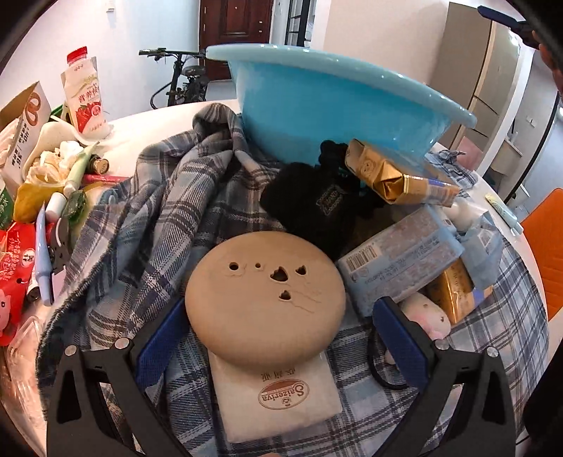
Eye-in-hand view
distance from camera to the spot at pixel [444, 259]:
9.8cm.
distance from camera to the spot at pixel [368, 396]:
9.2cm.
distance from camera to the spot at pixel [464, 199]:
17.3cm.
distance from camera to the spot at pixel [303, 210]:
13.0cm.
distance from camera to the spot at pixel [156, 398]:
6.3cm.
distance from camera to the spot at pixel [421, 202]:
11.0cm.
